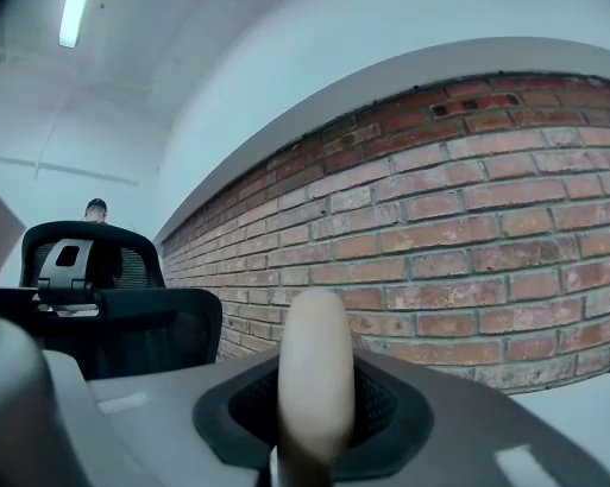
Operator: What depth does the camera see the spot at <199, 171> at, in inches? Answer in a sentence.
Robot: From where the picture was taken, the spot at <199, 171> is about 29.4in away.
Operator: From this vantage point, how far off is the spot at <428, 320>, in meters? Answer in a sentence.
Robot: The spot at <428, 320> sits 0.287m from the camera.
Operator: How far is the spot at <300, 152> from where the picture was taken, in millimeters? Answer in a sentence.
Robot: Along the camera's viewing axis, the spot at <300, 152> is 562mm out.
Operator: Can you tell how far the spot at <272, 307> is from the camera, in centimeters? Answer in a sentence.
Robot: In camera coordinates, the spot at <272, 307> has a depth of 55.3cm.
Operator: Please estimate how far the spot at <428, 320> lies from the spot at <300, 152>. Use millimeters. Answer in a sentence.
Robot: In the real scene, the spot at <428, 320> and the spot at <300, 152> are separated by 584mm, point to point.
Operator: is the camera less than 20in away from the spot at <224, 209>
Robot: no
